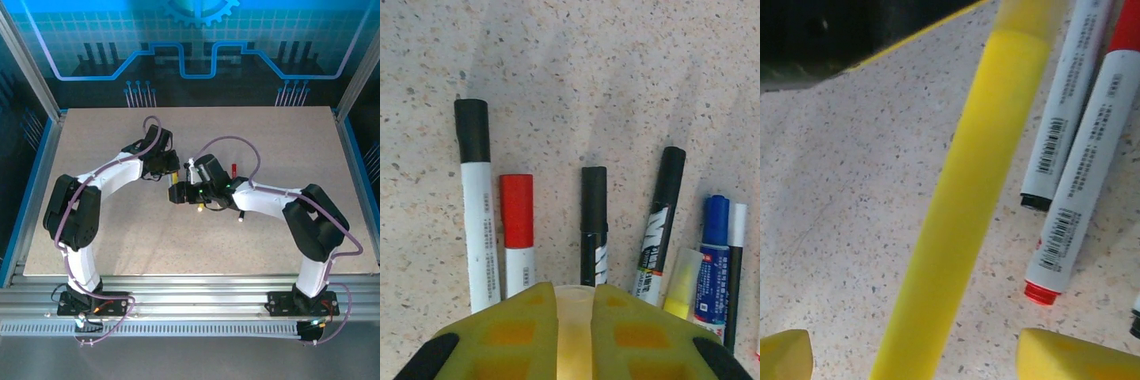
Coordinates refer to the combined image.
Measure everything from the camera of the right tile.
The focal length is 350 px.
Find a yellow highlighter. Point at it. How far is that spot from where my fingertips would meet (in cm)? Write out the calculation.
Where the fingertips would meet: pixel (913, 346), depth ~ 9.3 cm
Yellow highlighter: pixel (969, 204), depth ~ 8.6 cm
Forward = object depth - fingertip depth = 8.6 - 9.3 = -0.7 cm
Right of the fingertips ~ 1.4 cm
Down from the fingertips ~ -3.8 cm
Total distance = sqrt(forward**2 + right**2 + down**2) = sqrt((-0.7)**2 + 1.4**2 + (-3.8)**2) = 4.1 cm
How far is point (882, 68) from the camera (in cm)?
24.5
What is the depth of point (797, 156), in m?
0.30
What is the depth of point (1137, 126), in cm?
14.3
